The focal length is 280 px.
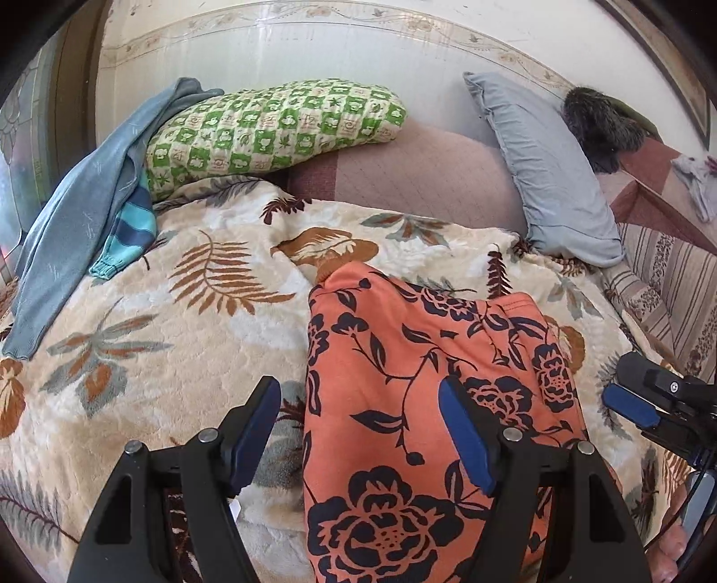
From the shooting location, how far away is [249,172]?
16.75 inches

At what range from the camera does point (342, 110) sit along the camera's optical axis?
1.288 ft

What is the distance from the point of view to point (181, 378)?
7.58 inches

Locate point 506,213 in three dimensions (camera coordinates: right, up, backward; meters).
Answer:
(0.341, 0.219, -0.539)

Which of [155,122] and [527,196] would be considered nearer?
[155,122]

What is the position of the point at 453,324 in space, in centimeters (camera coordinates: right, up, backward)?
(8.9, -1.4, -24.3)

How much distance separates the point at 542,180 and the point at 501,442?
59.8 cm

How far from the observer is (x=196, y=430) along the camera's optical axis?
0.16 m

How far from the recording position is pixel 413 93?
61.7 centimetres

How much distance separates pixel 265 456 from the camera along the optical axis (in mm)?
163

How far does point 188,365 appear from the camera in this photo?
0.20m

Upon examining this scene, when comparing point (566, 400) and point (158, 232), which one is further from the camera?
point (158, 232)

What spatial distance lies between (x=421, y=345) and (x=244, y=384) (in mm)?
145

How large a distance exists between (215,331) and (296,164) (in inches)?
16.20

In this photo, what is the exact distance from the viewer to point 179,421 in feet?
0.54

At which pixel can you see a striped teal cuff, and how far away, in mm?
(130, 233), 310 mm

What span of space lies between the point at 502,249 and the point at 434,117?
0.53 m

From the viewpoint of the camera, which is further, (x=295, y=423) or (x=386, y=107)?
(x=386, y=107)
